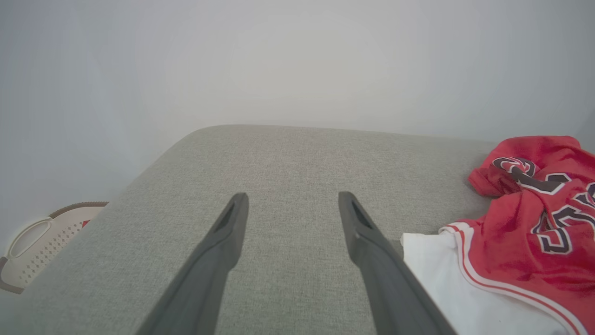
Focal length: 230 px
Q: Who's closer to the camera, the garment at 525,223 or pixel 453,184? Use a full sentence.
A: Of pixel 453,184 and the garment at 525,223, the one nearer the lens is the garment at 525,223.
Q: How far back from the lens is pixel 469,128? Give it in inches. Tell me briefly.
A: The camera sees pixel 469,128 at a depth of 24.6 in.
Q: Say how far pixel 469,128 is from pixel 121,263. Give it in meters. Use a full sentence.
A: A straight line from pixel 469,128 to pixel 121,263 would be 0.794 m long.
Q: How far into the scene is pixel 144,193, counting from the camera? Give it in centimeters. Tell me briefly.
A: Pixel 144,193 has a depth from the camera of 29.1 cm.
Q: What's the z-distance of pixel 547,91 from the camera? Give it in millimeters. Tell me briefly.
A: From the lens, pixel 547,91 is about 564 mm away.
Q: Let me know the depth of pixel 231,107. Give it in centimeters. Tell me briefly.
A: Pixel 231,107 sits 61.3 cm from the camera.
